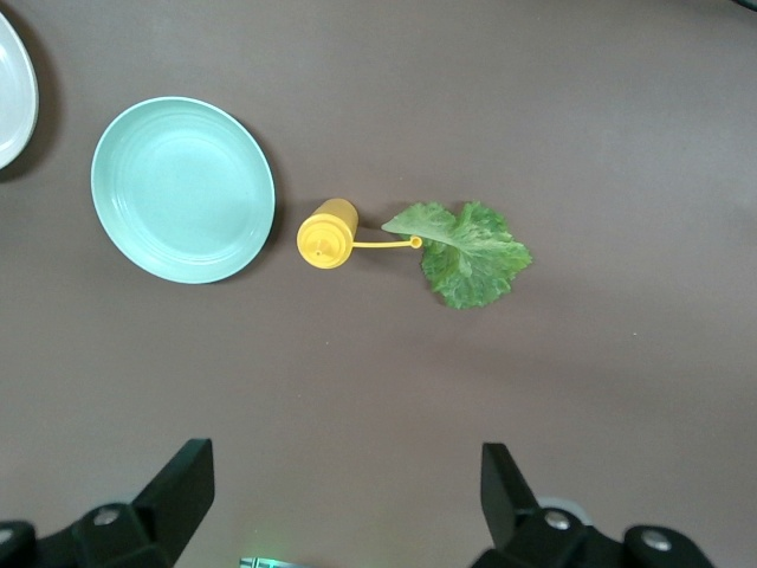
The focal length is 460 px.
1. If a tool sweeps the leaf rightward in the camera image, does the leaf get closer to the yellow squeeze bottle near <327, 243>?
no
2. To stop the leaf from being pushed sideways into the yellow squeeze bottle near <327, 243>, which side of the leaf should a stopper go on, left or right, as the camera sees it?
left
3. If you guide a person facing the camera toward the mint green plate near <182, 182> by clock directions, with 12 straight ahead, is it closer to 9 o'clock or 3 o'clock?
3 o'clock
